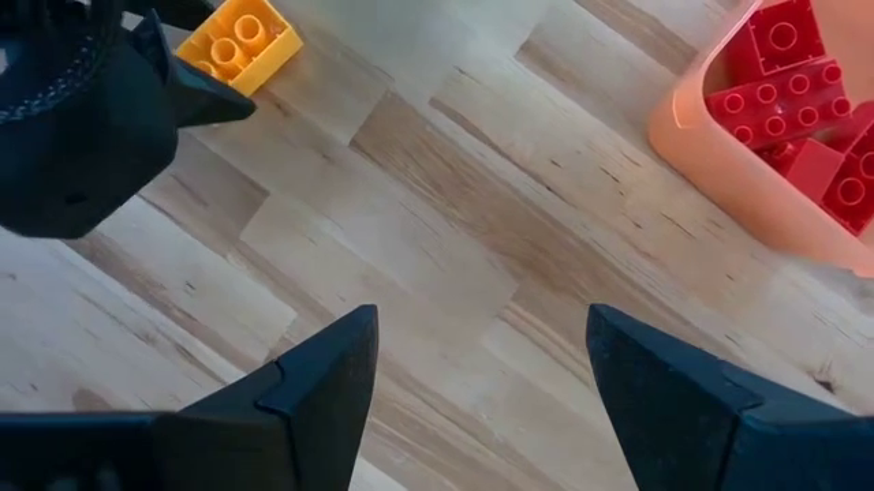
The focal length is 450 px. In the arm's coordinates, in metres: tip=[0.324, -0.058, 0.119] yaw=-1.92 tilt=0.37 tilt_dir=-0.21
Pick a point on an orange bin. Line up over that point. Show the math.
Orange bin: at (727, 171)
Going straight down, the gripper lands at: (478, 282)
Gap right in the picture ≈ 0.107 m
Gap up in the picture ≈ 0.052 m
Picture right, in the arm's axes = (cos(yaw), sin(yaw)) = (cos(-1.92), sin(-1.92)) = (-0.342, -0.940)
Picture up, in the arm's axes = (-sin(yaw), cos(yaw)) = (0.940, -0.342)
Move = gap right * picture right + gap up * picture up = 0.107 * (-0.342, -0.940) + 0.052 * (0.940, -0.342) = (0.012, -0.118) m
Target = tip + move = (0.324, -0.058) + (0.012, -0.118) = (0.336, -0.176) m
Length of the move = sqrt(0.012^2 + (-0.118)^2) = 0.119 m
Lined up to begin with (within 0.02 m)? 0.119 >= 0.02, so no
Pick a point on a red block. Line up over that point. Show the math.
Red block: at (774, 45)
Going straight down, the gripper lands at: (478, 282)
Gap right in the picture ≈ 0.142 m
Gap up in the picture ≈ 0.117 m
Picture right, in the arm's axes = (cos(yaw), sin(yaw)) = (cos(-1.92), sin(-1.92)) = (-0.342, -0.940)
Picture up, in the arm's axes = (-sin(yaw), cos(yaw)) = (0.940, -0.342)
Move = gap right * picture right + gap up * picture up = 0.142 * (-0.342, -0.940) + 0.117 * (0.940, -0.342) = (0.061, -0.173) m
Target = tip + move = (0.324, -0.058) + (0.061, -0.173) = (0.385, -0.231) m
Length of the move = sqrt(0.061^2 + (-0.173)^2) = 0.183 m
Lined up to begin with (within 0.02 m)? 0.183 >= 0.02, so no
